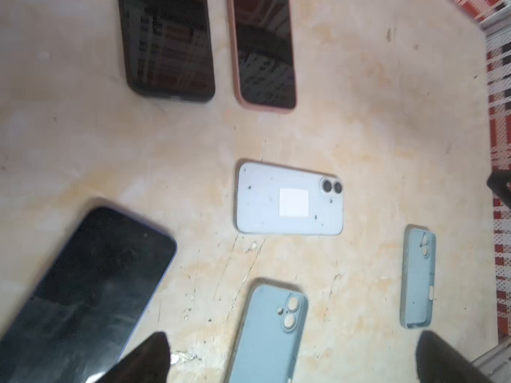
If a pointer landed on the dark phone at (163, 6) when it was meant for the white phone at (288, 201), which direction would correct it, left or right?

Right.

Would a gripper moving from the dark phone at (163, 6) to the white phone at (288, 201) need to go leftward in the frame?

No.

